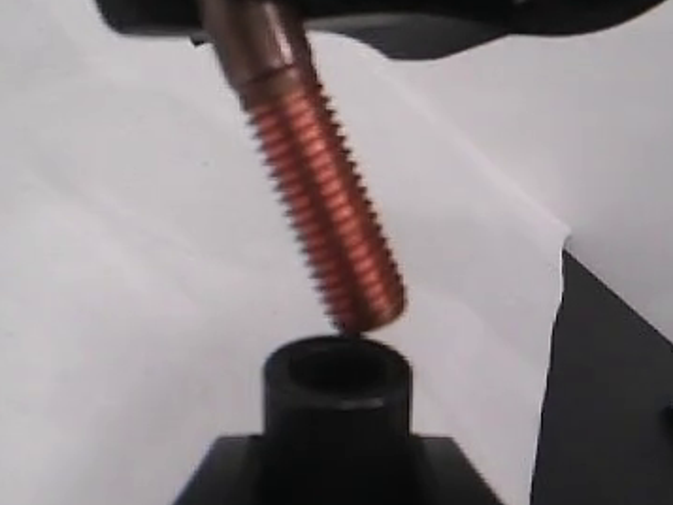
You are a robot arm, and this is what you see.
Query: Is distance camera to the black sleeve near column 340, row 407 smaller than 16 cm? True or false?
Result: true
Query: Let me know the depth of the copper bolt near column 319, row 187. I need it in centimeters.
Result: 9.1 cm
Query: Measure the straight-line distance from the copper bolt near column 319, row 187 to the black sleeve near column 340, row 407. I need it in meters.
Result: 0.025 m
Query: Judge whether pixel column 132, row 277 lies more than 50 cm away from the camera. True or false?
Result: false
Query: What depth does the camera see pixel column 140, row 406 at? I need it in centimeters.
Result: 31.3 cm
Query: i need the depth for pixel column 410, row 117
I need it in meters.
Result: 0.661 m
